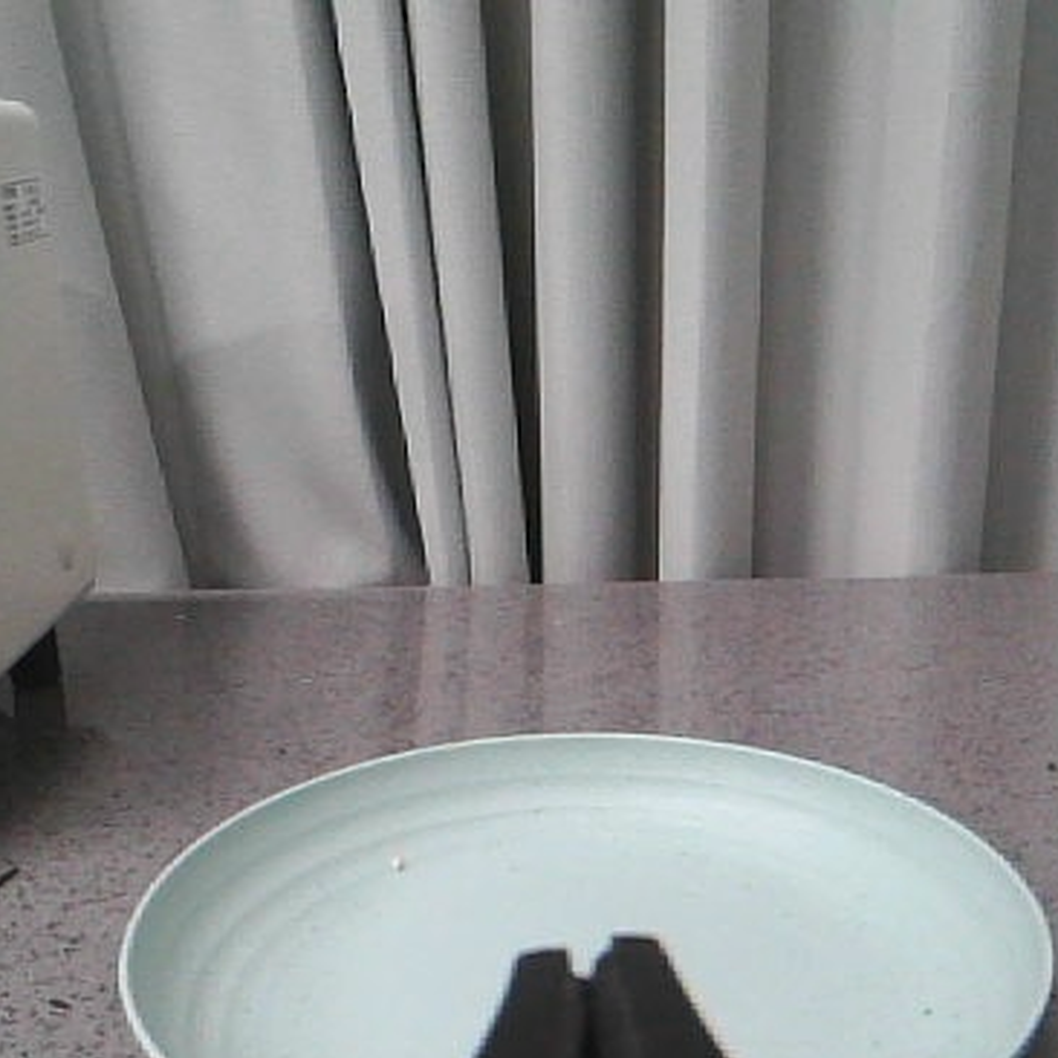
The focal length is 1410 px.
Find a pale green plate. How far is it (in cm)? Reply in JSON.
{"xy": [316, 961], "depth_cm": 33.4}
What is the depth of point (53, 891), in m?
0.38
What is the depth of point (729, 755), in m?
0.40
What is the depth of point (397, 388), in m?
0.66
